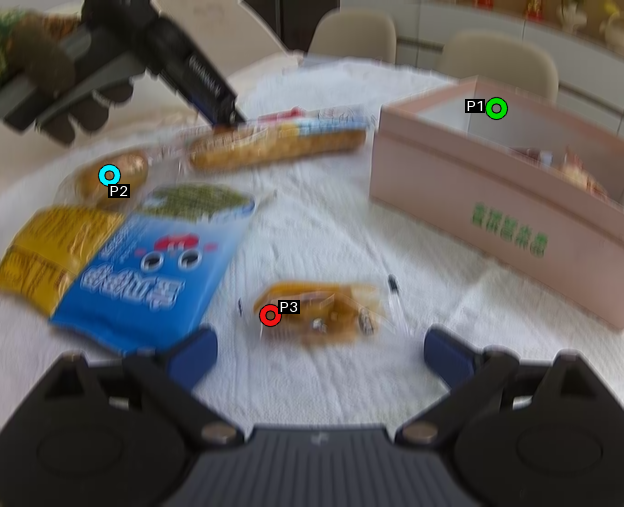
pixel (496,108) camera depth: 29.4 cm.
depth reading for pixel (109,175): 20.4 cm.
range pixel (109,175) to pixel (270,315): 15.7 cm.
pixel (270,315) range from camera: 15.4 cm.
